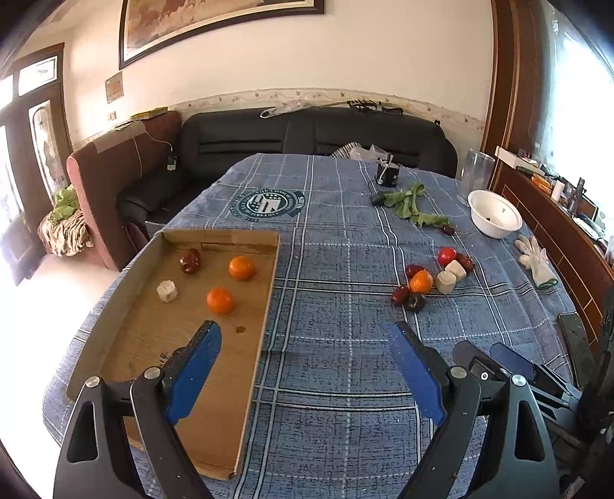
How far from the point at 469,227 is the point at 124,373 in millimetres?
645

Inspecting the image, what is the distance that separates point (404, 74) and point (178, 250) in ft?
5.352

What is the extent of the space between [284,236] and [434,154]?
49.05 inches

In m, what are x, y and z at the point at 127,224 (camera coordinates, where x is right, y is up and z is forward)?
(-1.161, 0.216, 1.204)

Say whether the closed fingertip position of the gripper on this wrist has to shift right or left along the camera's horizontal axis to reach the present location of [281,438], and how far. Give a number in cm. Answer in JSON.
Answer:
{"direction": "left", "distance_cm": 2.1}

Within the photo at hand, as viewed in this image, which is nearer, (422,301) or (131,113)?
(422,301)

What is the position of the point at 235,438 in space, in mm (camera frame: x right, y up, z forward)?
(-63, -162, 159)

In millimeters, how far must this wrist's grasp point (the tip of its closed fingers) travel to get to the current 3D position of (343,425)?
131

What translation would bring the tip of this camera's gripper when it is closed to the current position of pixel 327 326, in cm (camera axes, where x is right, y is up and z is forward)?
(2.5, -4.4, 13.4)

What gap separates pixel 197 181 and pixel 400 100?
1.481m

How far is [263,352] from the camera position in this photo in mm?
235

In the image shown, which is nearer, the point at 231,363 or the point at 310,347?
the point at 231,363

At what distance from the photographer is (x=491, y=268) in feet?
1.062

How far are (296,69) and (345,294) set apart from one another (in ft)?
5.210

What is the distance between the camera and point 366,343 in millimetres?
246

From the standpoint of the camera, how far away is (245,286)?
302 millimetres

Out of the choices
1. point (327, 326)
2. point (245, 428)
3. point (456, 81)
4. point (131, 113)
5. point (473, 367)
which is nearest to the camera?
point (473, 367)

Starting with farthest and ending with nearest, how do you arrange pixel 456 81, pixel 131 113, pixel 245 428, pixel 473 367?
pixel 131 113, pixel 456 81, pixel 245 428, pixel 473 367

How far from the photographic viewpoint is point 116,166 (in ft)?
3.364

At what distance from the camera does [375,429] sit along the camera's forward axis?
169 millimetres

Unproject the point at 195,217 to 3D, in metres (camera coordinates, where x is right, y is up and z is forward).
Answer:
(-0.213, 0.077, 0.415)

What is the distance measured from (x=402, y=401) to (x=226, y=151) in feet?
5.152

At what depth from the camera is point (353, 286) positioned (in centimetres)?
31.2

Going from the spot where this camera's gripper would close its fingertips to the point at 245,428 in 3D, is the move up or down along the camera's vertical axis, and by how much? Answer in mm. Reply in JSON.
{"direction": "down", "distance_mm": 99}

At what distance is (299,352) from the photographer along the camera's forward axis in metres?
0.236

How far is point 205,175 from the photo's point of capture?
140.9 centimetres

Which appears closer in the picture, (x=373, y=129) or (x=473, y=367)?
(x=473, y=367)
